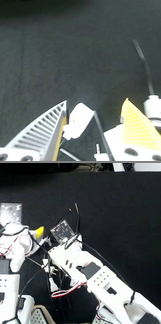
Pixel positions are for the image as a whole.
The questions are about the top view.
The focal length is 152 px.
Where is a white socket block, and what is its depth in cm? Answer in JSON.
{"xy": [79, 119], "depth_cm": 24.5}
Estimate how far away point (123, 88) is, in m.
0.281
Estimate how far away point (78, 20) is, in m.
0.348
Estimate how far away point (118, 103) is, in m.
0.269
